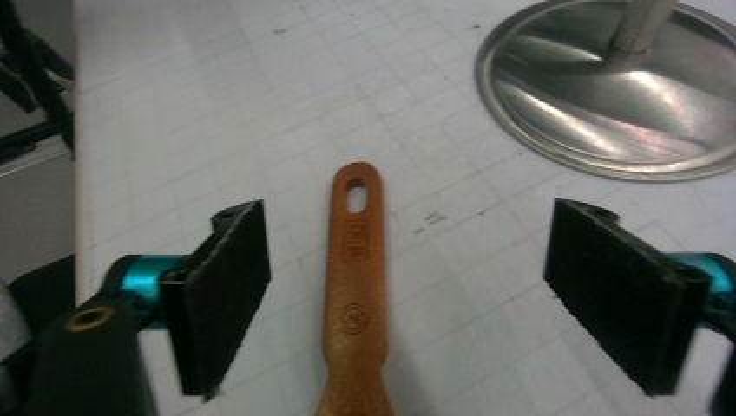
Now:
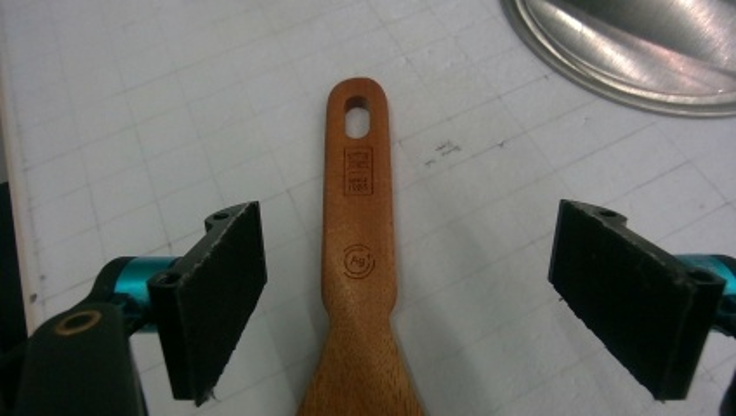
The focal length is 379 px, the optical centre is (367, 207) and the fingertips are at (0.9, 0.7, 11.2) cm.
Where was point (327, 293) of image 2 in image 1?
[327, 347]
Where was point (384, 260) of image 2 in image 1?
[376, 318]
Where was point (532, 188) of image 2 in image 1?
[510, 250]
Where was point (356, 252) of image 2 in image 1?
[352, 310]
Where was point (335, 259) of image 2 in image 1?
[335, 316]
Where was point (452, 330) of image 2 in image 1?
[438, 381]
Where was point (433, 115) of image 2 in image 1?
[422, 190]
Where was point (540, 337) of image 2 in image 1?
[522, 387]
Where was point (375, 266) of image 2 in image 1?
[369, 322]
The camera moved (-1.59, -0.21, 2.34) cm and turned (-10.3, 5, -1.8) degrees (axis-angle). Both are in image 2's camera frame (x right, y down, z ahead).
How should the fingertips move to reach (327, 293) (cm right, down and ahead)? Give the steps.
In image 1: (327, 347)
Lens distortion: small
With the camera's turn undone = (327, 347) rotated by (10.3, -5, 1.8) degrees = (293, 273)
Shift in x = 293 − 327 = -34 px
Pixels from centre = 293 − 367 = -74 px
Depth = (focal length × move right − pixels from centre × move ahead) ÷ shift = (379 × (-1.59) − (-74) × 2.34) ÷ (-34) = (-602.61 − (-173.16)) ÷ (-34) = -429.45 ÷ (-34) = 12.6 cm
Right of the camera = (x − centre x) × depth ÷ focal length = (327 − 367) × 12.6 ÷ 379 = -1.3 cm
Down from the camera = (y − centre y) × depth ÷ focal length = (293 − 207) × 12.6 ÷ 379 = 2.9 cm
Offset = (right, down, depth) − fingertips = (-1.3, 2.9, 12.6) − (0.9, 0.7, 11.2) = (-2.2, 2.2, 1.4) cm
Between the fingers? no
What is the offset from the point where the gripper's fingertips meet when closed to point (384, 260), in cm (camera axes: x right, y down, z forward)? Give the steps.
In image 1: (376, 318)
Lens distortion: small
With the camera's turn undone = (376, 318) rotated by (10.3, -5, 1.8) degrees = (341, 247)
Shift in x = 341 − 384 = -43 px
Pixels from centre = 341 − 367 = -26 px
Depth = (focal length × move right − pixels from centre × move ahead) ÷ shift = (379 × (-1.59) − (-26) × 2.34) ÷ (-43) = (-602.61 − (-60.84)) ÷ (-43) = -541.77 ÷ (-43) = 12.6 cm
Right of the camera = (x − centre x) × depth ÷ focal length = (384 − 367) × 12.6 ÷ 379 = 0.6 cm
Down from the camera = (y − centre y) × depth ÷ focal length = (260 − 207) × 12.6 ÷ 379 = 1.8 cm
Offset = (right, down, depth) − fingertips = (0.6, 1.8, 12.6) − (0.9, 0.7, 11.2) = (-0.3, 1.1, 1.4) cm
Between the fingers? maybe
